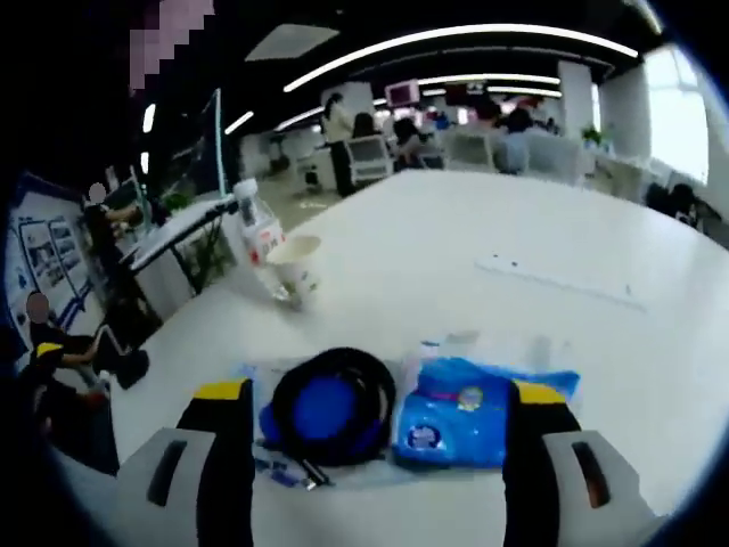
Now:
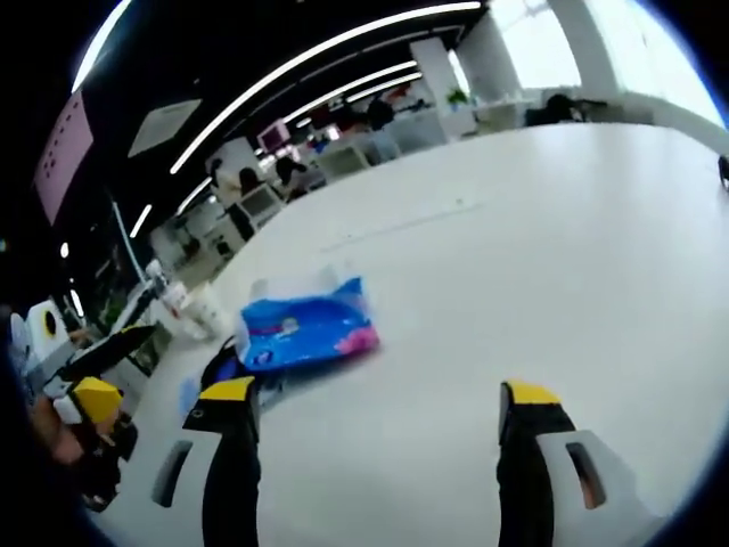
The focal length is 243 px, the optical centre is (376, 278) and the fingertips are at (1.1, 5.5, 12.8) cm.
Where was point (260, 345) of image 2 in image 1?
[420, 412]
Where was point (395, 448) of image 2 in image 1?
out of view
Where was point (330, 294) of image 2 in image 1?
[535, 377]
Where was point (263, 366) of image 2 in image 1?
[423, 453]
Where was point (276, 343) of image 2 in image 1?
[444, 418]
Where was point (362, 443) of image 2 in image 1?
out of view
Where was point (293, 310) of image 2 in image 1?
[485, 380]
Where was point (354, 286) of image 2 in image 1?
[568, 380]
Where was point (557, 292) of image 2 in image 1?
out of view
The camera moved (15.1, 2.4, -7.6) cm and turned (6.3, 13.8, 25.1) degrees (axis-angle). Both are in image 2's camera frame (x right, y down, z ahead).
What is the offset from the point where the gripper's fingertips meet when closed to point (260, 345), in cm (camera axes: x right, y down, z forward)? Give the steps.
In image 1: (420, 412)
Lens distortion: too large to triangulate
Estimated depth ~ 21.0 cm
Right of the camera ~ -11.3 cm
Down from the camera ~ 6.6 cm
Offset = (right, down, depth) - fingertips = (-11.3, 6.6, 21.0) - (1.1, 5.5, 12.8) = (-12.4, 1.1, 8.2) cm
Is that point where the fingertips would close? no
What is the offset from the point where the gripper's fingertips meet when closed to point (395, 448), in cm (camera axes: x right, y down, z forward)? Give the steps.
In image 1: out of view, so can't triangulate
Estimated depth ~ 13.4 cm
Right of the camera ~ 1.3 cm
Down from the camera ~ 11.5 cm
Offset = (right, down, depth) - fingertips = (1.3, 11.5, 13.4) - (1.1, 5.5, 12.8) = (0.2, 6.0, 0.6) cm
Is that point where the fingertips would close? no
